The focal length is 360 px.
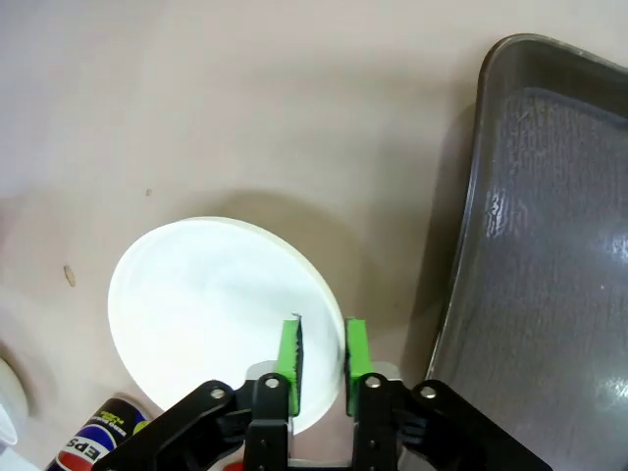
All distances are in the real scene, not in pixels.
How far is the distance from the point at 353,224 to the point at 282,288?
0.047 m

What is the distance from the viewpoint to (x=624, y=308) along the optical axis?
15.9cm

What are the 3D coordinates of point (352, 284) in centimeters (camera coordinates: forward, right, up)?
(18.1, 1.7, -2.1)

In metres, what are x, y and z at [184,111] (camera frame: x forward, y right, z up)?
(0.169, -0.070, 0.069)

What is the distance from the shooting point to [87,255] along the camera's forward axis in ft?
0.664

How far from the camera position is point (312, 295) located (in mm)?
155

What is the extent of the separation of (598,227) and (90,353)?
0.349m

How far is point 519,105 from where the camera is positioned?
14.4 centimetres

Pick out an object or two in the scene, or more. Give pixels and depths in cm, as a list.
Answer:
- small white bowl [214, 309]: 17.8 cm

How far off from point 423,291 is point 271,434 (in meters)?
0.118

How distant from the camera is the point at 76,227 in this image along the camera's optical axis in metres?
0.198

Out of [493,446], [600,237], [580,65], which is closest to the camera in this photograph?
[493,446]

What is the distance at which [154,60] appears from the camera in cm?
16.3

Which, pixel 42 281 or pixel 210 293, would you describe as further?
pixel 42 281

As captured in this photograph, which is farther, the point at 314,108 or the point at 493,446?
the point at 314,108

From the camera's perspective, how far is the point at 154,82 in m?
0.167

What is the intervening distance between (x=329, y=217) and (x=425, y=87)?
7.8 centimetres

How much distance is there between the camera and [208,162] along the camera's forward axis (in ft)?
0.573
